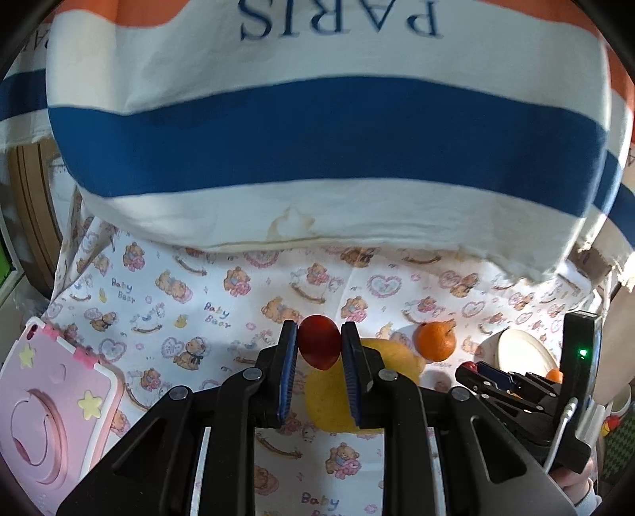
am i right that the point at <126, 364> is further from camera than the point at <179, 151>
a: Yes b: No
a
How far is the point at <264, 418> from me, looking through this camera?
a: 0.53 m b: 0.13 m c: 0.06 m d: 0.26 m
c
So how far away from us is the point at <201, 341> in this picture?
a: 0.21 m b: 0.13 m
a
What distance separates the point at <222, 180> from the point at <264, 418>?
a: 0.09 m b: 0.13 m
b
Which is nearest the camera out of the point at <222, 180> and the point at <345, 275>?
a: the point at <222, 180> b: the point at <345, 275>
a
What is the depth value of the point at <197, 352>?
a: 0.55 m b: 0.34 m c: 0.20 m d: 0.91 m
c
Judging from the image, how far is the point at <201, 341> from the point at <345, 275>?
a: 0.03 m b: 0.16 m c: 0.07 m
b
What's the straight distance from the point at <197, 352> over to the point at <126, 364>?
a: 0.08 m b: 0.13 m c: 0.35 m d: 0.22 m
a
